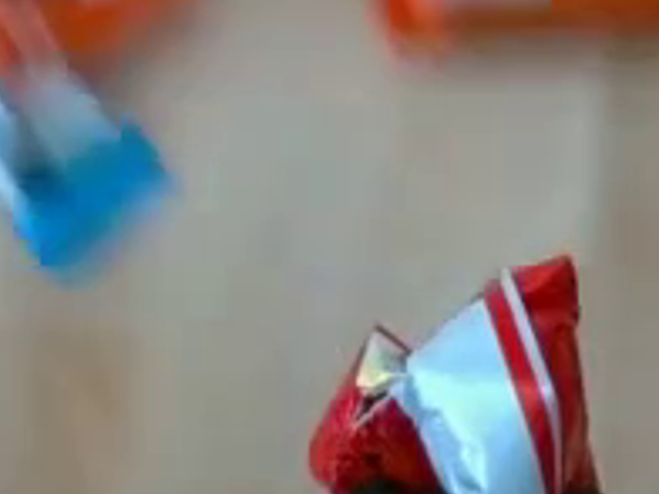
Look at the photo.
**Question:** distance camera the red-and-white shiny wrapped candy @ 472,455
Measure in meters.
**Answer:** 0.091 m

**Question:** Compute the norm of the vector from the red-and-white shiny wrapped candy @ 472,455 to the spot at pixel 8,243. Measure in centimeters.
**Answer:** 17.6 cm

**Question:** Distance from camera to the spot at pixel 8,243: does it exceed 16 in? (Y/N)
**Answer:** N

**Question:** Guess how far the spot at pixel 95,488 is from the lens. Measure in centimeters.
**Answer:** 23.4 cm

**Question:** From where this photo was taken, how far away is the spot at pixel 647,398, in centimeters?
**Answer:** 23.0 cm

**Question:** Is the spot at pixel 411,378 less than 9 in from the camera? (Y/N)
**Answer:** Y

